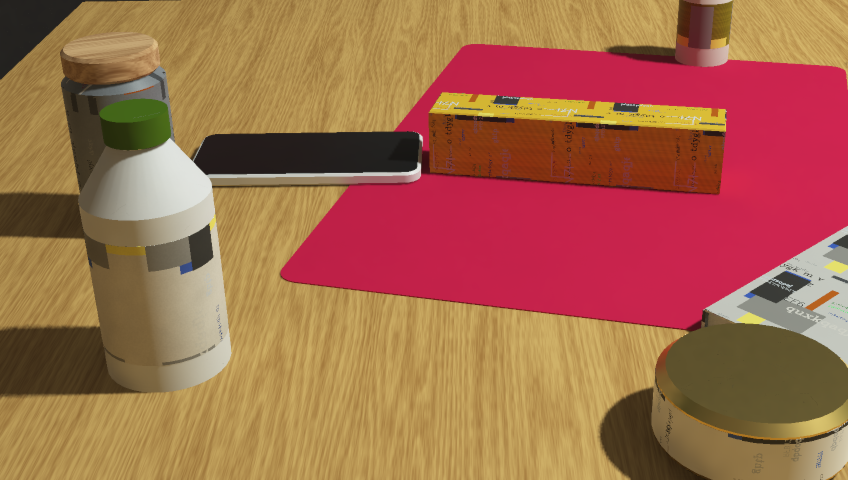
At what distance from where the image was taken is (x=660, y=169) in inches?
29.07

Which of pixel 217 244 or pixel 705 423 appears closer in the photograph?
pixel 705 423

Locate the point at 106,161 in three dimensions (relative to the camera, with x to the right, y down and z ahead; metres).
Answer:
(-0.142, -0.035, 0.525)

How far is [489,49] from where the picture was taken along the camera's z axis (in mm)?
1008

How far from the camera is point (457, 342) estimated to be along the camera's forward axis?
59.2 cm

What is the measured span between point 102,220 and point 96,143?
16.9 cm

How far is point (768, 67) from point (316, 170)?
40.3 cm

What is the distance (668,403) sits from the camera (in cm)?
49.1

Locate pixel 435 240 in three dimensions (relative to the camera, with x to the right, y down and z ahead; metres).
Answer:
(0.007, 0.000, 0.691)

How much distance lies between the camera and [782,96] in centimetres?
88.9

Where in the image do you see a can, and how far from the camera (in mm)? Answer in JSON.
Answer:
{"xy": [752, 404], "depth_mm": 479}

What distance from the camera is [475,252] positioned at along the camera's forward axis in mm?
676

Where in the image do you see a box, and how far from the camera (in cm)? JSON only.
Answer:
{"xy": [578, 142], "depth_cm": 74.3}

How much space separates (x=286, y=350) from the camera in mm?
589

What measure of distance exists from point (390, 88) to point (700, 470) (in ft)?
1.680

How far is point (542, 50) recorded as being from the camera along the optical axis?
1.002 meters

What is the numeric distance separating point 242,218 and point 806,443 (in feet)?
1.250

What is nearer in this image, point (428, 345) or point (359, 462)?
point (359, 462)

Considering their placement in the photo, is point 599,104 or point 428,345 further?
point 599,104
